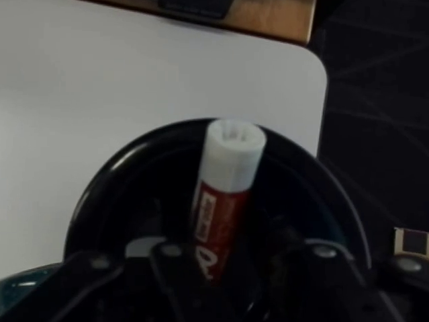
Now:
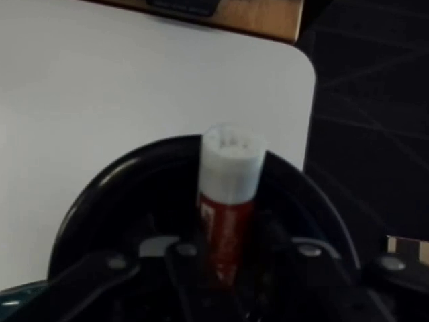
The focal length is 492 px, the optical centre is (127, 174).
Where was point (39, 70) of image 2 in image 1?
[50, 73]
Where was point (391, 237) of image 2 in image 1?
[398, 229]
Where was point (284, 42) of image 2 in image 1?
[296, 43]
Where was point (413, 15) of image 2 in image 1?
[422, 6]
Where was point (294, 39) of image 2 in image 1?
[306, 41]
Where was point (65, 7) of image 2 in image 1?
[76, 9]
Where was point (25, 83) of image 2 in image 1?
[37, 86]
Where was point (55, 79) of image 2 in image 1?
[67, 83]
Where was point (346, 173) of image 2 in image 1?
[354, 165]
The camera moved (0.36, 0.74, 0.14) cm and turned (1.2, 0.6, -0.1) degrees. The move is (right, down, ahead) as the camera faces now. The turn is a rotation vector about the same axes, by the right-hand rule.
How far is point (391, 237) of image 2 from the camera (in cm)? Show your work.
In image 1: (398, 229)
Lens distortion: small
Without the rotation = (398, 229) rotated by (-1.2, -0.6, 0.1) degrees = (392, 240)
Disparity in y = 240 - 237 = 3 px, too small to triangulate
Depth by eye ≈ 104.4 cm
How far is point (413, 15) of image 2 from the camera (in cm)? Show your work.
In image 1: (422, 6)
Lens distortion: small
Without the rotation = (422, 6) rotated by (-1.2, -0.6, 0.1) degrees = (413, 19)
Disparity in y = 19 - 15 = 4 px, too small to triangulate
Depth by eye ≈ 111.7 cm
